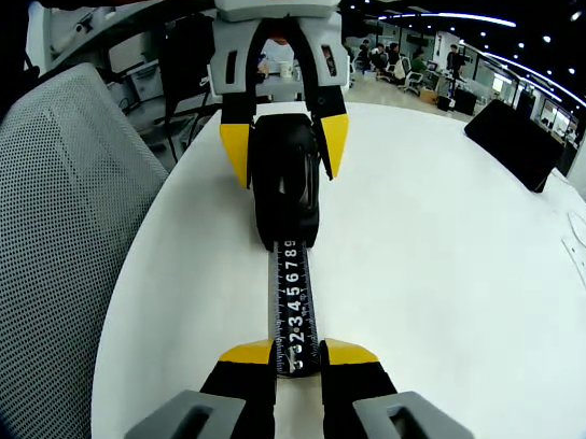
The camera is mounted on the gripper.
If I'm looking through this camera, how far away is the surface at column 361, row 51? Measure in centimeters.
368.6 cm
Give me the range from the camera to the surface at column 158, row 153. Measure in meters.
1.165 m
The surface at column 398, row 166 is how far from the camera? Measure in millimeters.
263 mm
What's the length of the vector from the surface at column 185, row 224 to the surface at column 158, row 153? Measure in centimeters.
126.5 cm
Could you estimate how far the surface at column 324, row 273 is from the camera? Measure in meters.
0.157 m
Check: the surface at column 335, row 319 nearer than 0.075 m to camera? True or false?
false
